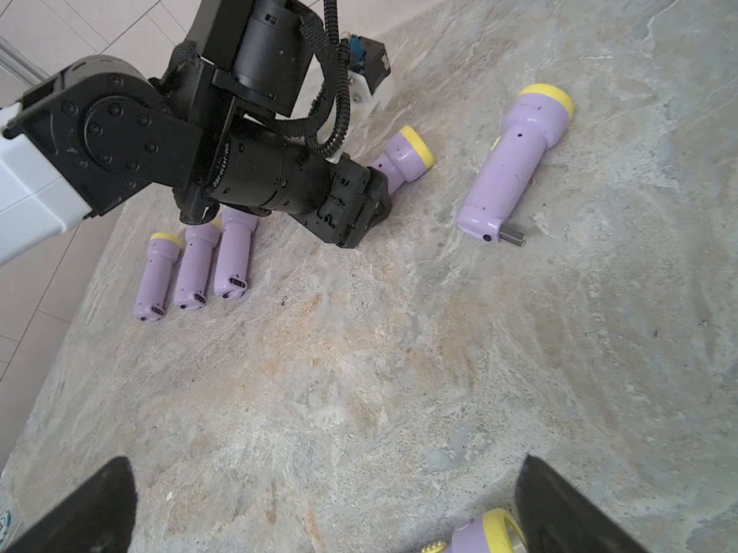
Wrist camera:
- wrist cam up-down from the gripper axis to the purple flashlight @ (x=542, y=110): 46 millimeters up
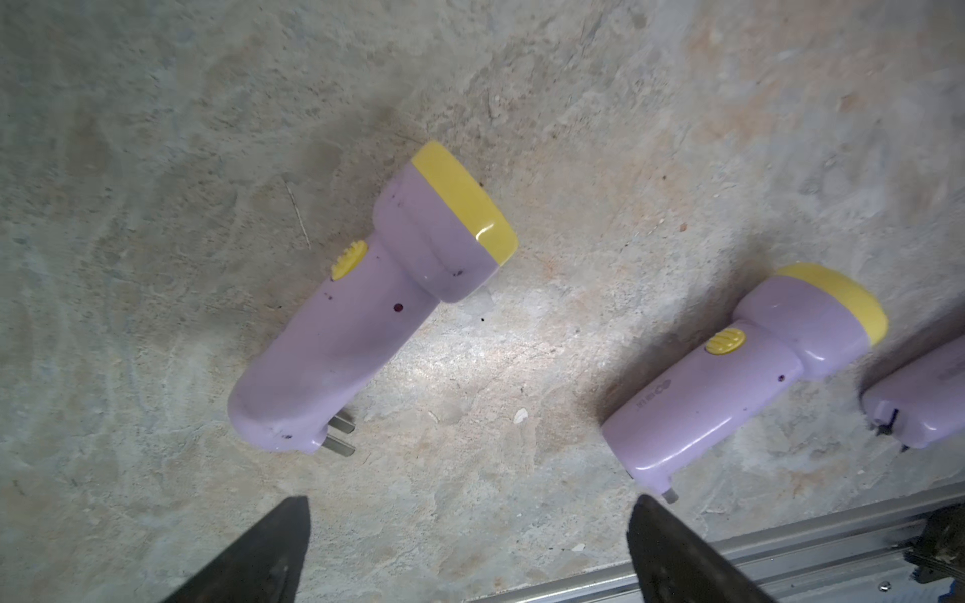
- wrist cam up-down from the gripper axis to the lilac plastic flashlight @ (x=809, y=321): 21 millimeters up
